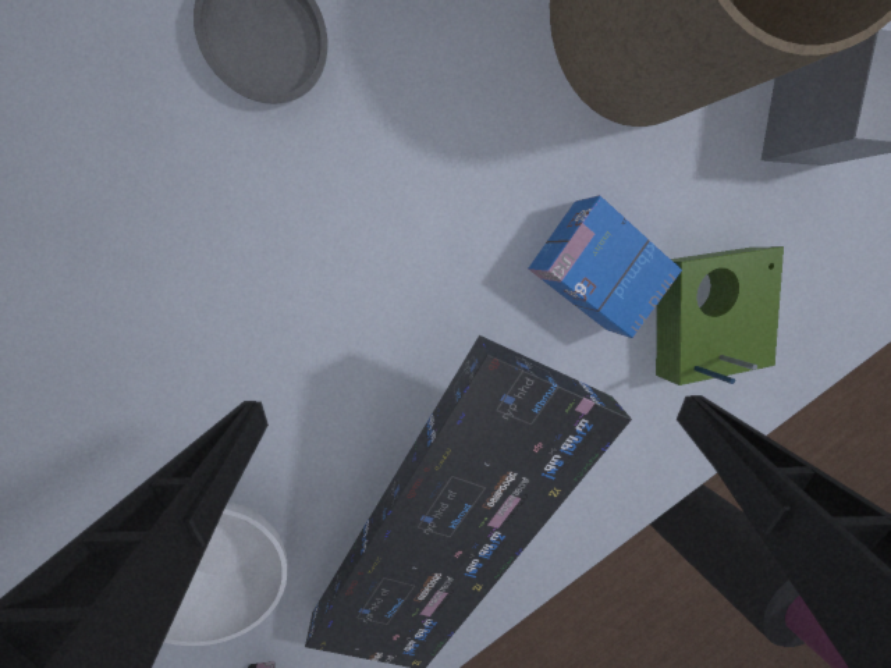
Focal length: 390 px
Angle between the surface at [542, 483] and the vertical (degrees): 76
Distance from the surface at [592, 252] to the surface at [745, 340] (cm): 15.1
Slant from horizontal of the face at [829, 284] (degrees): 0
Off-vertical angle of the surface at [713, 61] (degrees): 1
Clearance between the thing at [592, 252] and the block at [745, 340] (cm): 0.5
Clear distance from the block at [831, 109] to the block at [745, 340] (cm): 6.3
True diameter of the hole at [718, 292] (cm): 3.5
